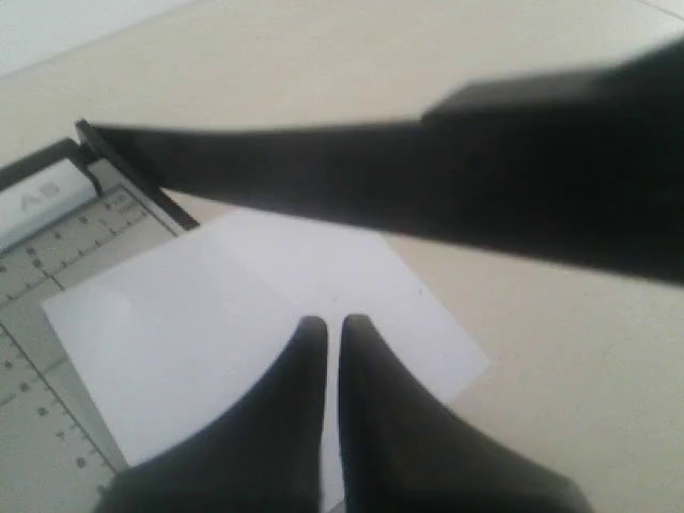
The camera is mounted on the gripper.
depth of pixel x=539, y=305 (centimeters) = 21.7
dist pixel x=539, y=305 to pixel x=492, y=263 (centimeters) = 2.6
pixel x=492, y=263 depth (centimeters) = 22.9
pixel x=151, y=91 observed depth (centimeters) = 29.0
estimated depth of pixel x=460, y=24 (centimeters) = 34.6
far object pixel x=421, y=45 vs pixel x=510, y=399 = pixel x=421, y=45
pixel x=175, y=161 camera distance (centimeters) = 17.8
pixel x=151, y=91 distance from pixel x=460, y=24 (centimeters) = 19.9
